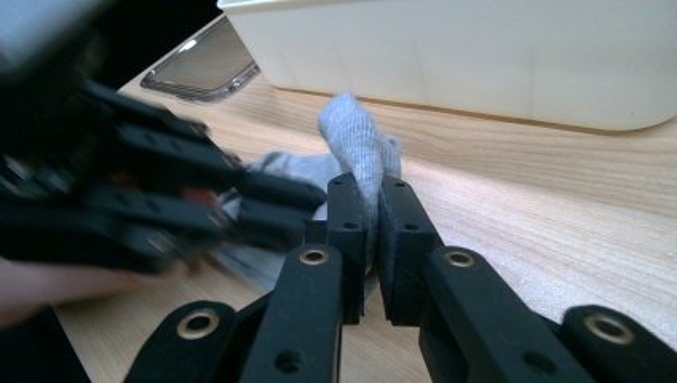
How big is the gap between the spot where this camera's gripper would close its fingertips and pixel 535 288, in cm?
7.2

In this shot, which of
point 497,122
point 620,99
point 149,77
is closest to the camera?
point 620,99

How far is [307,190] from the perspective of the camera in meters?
0.158

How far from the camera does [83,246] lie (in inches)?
4.44

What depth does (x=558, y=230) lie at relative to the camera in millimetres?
138

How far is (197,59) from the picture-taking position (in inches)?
16.59

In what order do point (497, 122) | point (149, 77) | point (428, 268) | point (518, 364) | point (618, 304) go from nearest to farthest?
point (518, 364), point (428, 268), point (618, 304), point (497, 122), point (149, 77)

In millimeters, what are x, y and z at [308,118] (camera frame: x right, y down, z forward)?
(-21, -53, 255)

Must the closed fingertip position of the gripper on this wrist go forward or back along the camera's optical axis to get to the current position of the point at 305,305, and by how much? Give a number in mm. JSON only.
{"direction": "back", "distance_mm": 57}

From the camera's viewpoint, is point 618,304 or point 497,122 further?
point 497,122

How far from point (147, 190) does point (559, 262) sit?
172 millimetres

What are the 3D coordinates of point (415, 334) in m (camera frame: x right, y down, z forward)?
(0.030, 0.054, 0.131)

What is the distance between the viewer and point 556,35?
0.136m

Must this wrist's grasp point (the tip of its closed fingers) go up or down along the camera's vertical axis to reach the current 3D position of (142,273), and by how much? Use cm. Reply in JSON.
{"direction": "down", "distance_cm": 2.3}

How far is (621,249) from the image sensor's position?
0.411 feet

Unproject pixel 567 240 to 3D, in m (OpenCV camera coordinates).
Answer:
(0.089, 0.019, 0.134)

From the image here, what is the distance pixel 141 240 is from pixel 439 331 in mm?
103

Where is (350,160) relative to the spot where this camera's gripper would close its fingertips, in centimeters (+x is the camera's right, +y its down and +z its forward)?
(-0.5, -1.7, 0.2)

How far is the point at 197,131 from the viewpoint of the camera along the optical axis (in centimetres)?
16.1

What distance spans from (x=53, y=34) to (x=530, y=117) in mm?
196

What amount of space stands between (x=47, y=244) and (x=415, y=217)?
11.2 centimetres

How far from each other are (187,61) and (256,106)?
0.199m

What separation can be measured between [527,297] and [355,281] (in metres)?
0.084

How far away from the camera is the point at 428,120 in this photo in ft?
0.683

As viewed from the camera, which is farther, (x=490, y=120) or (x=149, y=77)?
(x=149, y=77)

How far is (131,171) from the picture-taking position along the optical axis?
14.6cm
